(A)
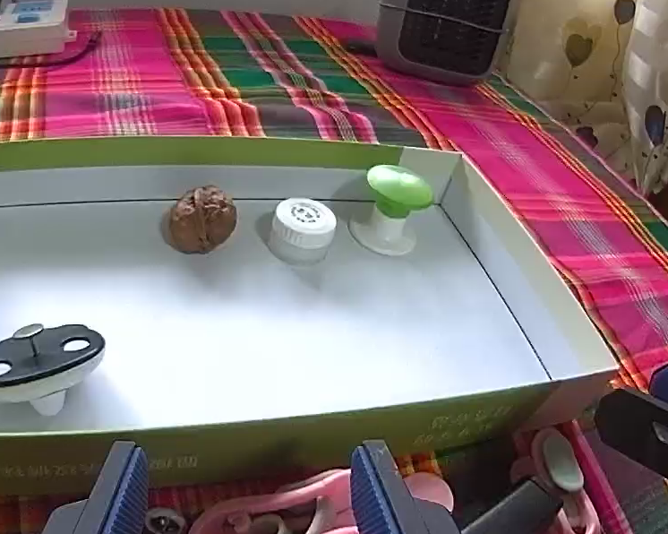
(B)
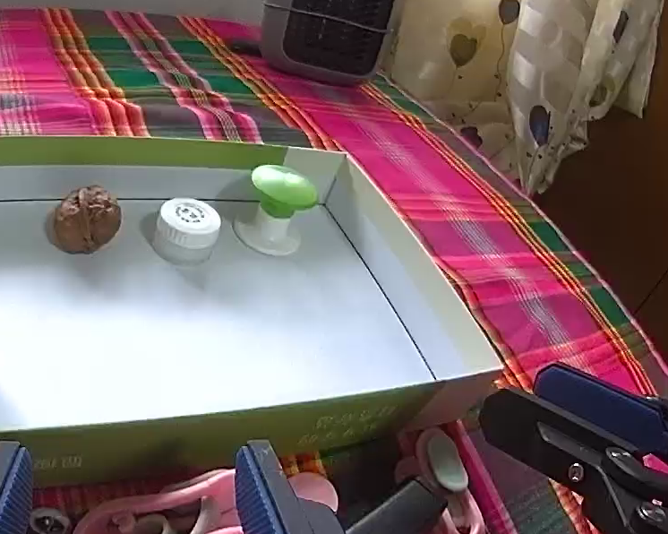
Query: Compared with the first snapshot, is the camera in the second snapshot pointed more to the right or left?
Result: Right
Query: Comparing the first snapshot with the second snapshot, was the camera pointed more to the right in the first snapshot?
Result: No
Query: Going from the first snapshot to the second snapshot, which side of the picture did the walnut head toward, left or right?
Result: Left
